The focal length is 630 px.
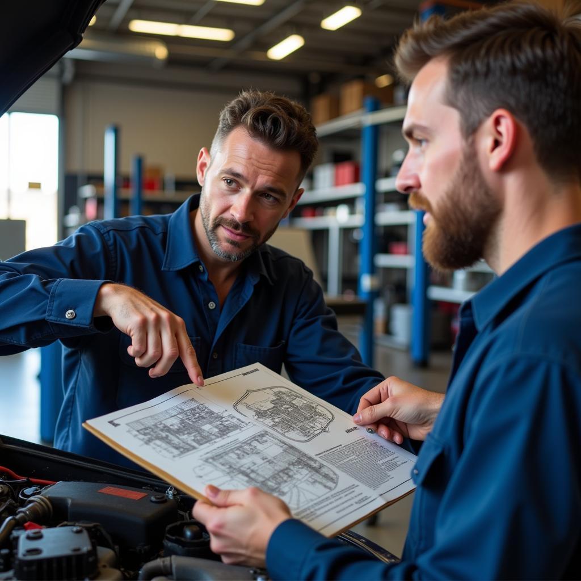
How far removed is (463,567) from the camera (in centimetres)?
62

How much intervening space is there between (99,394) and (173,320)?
1.38 feet

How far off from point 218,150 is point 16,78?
0.50 m

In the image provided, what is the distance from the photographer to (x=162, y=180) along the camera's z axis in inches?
376

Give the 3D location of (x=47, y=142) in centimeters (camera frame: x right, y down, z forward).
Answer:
(-392, -240, 1012)

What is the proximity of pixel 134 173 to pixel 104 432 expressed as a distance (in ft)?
20.9

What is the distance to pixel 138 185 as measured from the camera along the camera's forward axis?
6.71 meters

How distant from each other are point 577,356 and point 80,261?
1.05 m

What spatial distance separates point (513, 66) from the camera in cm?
77

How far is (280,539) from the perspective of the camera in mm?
708

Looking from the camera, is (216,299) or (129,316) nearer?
(129,316)

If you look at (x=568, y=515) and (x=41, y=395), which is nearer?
(x=568, y=515)

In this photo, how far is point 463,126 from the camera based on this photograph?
2.58 feet

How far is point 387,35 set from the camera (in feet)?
31.3

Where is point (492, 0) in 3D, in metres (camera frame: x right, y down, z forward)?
(1.97, -2.83, 6.11)

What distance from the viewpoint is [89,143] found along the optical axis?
34.2 ft

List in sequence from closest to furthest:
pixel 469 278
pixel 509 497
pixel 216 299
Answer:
pixel 509 497
pixel 216 299
pixel 469 278

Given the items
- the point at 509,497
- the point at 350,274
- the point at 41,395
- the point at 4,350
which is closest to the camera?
the point at 509,497

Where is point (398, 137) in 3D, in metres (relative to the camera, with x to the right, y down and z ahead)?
(1.71, -2.43, 9.91)

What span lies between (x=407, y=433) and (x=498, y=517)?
1.87 ft

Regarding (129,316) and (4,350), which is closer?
(129,316)

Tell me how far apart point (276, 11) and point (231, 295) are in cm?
804

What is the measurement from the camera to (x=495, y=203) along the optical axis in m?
0.77
